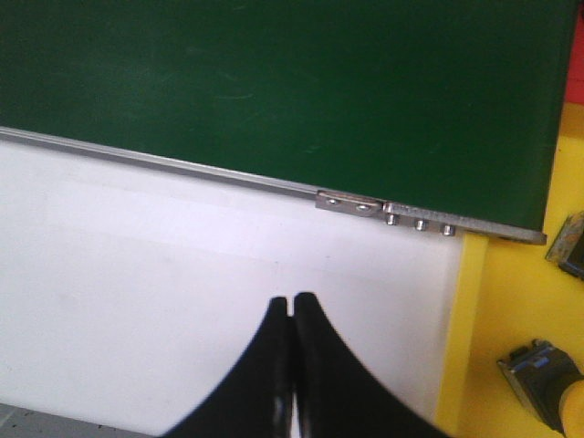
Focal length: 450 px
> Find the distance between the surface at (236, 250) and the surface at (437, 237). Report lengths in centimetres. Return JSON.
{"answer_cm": 12.8}
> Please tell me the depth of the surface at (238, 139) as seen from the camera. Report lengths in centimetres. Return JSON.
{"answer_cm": 22.4}
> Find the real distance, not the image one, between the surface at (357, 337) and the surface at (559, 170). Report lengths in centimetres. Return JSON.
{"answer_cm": 16.5}
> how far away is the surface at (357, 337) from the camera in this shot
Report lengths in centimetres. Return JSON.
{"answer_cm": 28.3}
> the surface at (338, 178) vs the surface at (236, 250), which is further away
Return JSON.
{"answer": "surface at (236, 250)"}
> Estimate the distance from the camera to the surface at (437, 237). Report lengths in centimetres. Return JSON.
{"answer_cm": 28.5}
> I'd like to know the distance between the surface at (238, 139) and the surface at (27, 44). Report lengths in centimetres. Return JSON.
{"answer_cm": 11.9}
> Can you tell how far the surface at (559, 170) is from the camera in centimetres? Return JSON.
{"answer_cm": 28.6}
